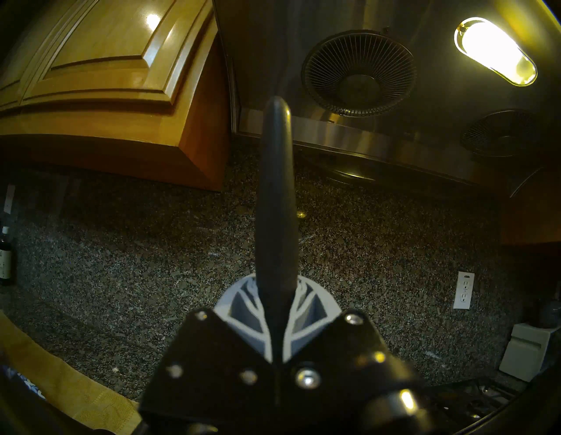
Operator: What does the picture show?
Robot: A robot gripper holds a long dark object upright in a kitchen, with a range hood, wooden cabinets and a speckled stone wall behind it.
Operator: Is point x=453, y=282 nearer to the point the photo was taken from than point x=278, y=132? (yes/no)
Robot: no
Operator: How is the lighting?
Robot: Dim, with one bright lamp at upper right.
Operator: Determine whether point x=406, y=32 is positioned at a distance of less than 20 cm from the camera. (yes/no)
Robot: no
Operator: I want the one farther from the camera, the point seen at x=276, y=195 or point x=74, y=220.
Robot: point x=74, y=220
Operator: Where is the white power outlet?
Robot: The white power outlet is on the speckled stone wall, to the right of the gripper.
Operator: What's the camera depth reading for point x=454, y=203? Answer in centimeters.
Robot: 58.5 cm
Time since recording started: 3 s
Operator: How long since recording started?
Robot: 3 seconds
